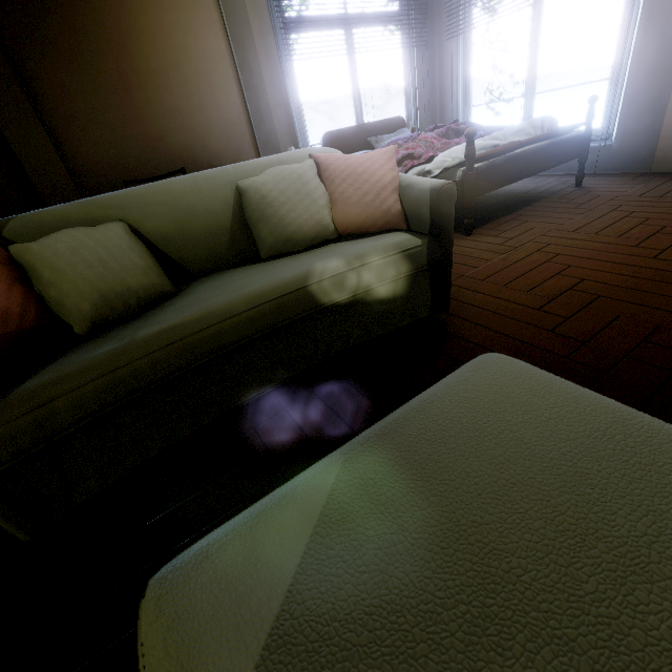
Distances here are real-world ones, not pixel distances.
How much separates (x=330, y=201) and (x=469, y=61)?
14.5ft

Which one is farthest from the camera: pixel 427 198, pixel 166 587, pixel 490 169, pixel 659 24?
pixel 659 24

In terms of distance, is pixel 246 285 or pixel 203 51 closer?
pixel 246 285

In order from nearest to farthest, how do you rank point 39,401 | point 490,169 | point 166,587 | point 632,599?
point 632,599, point 166,587, point 39,401, point 490,169

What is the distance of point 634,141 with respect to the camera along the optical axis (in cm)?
338

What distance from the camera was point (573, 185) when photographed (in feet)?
11.5

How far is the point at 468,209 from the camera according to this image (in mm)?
2670

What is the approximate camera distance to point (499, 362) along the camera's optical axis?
2.71 feet

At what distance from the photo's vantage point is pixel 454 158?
2.65 m

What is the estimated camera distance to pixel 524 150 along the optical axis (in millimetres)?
2844

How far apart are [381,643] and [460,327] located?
144 cm

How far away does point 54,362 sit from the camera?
3.49 ft

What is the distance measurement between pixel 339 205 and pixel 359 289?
1.54 ft

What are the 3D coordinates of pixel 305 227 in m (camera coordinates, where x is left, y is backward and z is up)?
(0.14, -1.55, 0.50)

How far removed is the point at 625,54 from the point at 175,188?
4.34m

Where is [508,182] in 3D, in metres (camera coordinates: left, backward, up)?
(-1.46, -2.85, 1.30)

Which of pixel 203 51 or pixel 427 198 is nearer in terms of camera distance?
pixel 427 198

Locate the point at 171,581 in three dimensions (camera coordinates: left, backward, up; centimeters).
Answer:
(26, -54, -39)

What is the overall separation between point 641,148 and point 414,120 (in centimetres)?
273

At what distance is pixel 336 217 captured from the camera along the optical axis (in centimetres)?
160

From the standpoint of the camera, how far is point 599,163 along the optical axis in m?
3.69

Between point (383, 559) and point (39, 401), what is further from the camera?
point (39, 401)

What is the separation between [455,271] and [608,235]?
1.07m
